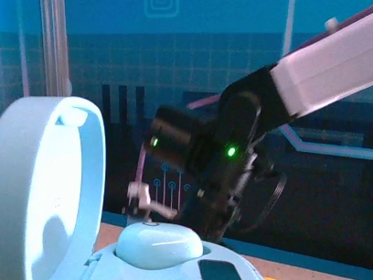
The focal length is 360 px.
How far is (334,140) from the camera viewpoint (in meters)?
0.643

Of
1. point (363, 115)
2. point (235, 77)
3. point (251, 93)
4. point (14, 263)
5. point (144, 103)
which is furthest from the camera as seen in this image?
point (144, 103)

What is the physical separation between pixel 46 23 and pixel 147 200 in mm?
548

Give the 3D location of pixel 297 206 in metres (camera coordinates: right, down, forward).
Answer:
(0.213, 0.128, 0.686)

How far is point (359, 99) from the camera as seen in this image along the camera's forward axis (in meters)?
0.617

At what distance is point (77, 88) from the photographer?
2.698ft

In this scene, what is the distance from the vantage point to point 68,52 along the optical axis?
0.812 m

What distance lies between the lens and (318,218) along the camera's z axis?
676 millimetres

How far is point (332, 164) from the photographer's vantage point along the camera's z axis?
25.59 inches

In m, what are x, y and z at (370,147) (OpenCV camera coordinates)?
(0.315, 0.014, 0.624)

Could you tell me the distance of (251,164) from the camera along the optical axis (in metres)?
0.378

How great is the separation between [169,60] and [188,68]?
44mm

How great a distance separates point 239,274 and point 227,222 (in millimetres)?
303

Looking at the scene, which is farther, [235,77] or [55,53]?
[55,53]

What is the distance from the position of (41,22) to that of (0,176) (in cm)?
82.2

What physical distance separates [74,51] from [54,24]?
0.223 ft

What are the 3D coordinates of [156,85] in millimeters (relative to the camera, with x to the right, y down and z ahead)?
(-62, -112, 750)

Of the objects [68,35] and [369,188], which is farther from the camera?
[68,35]

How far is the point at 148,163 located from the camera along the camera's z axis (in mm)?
791

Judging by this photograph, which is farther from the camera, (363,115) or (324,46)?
(363,115)

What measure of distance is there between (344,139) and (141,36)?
43.7 cm

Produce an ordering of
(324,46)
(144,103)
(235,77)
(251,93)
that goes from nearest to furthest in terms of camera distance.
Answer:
1. (324,46)
2. (251,93)
3. (235,77)
4. (144,103)

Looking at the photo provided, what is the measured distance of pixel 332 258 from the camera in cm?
67.8
